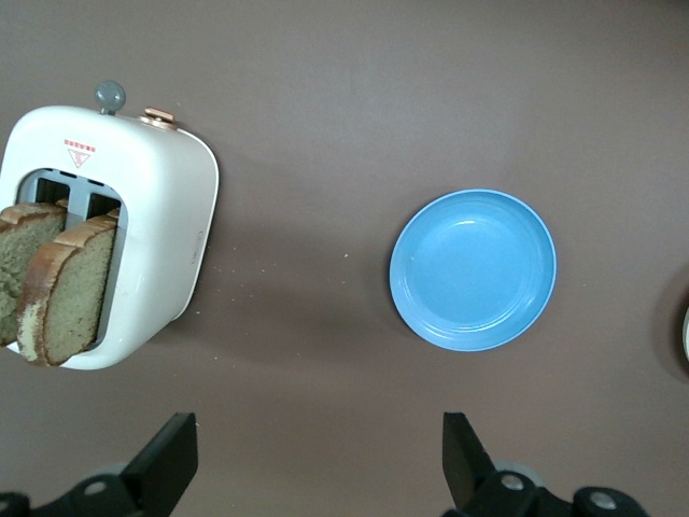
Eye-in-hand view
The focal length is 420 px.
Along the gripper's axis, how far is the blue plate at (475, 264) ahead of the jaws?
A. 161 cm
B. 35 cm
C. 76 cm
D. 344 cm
B. 35 cm
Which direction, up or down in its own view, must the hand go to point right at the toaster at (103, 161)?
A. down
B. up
B. up
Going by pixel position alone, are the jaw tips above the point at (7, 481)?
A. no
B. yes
B. yes
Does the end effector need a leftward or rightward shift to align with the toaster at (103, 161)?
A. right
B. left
B. left
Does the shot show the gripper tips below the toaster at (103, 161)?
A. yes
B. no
A. yes
